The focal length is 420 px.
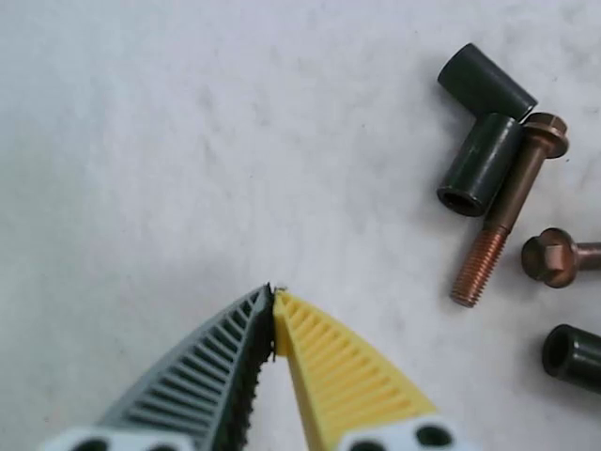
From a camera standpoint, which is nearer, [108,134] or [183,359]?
[183,359]

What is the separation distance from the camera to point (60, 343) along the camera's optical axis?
0.500ft

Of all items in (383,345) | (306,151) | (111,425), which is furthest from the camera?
(306,151)

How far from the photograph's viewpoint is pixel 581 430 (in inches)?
5.39

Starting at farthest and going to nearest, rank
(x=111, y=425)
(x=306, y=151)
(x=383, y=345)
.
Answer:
(x=306, y=151)
(x=383, y=345)
(x=111, y=425)

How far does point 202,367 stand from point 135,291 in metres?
0.074

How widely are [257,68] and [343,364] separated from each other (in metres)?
0.133

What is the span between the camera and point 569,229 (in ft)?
0.507

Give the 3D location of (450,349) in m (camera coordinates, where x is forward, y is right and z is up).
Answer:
(0.146, 0.051, -0.042)

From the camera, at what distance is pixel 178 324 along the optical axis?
153 millimetres

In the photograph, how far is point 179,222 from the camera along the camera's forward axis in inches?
6.43

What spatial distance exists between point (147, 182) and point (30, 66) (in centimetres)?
8.0

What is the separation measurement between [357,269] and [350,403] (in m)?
0.074

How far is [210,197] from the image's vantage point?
0.543 ft

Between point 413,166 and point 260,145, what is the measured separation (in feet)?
0.201

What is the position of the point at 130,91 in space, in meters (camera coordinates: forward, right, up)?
(0.180, -0.072, 0.057)

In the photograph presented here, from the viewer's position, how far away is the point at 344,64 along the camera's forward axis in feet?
0.588

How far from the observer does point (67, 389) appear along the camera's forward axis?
5.81 inches

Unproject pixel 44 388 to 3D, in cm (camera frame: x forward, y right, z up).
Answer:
(14.8, -9.0, -5.6)

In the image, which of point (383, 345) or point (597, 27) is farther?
point (597, 27)

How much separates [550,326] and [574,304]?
1.2 centimetres

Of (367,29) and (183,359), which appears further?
(367,29)

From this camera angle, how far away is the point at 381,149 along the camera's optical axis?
0.552 ft
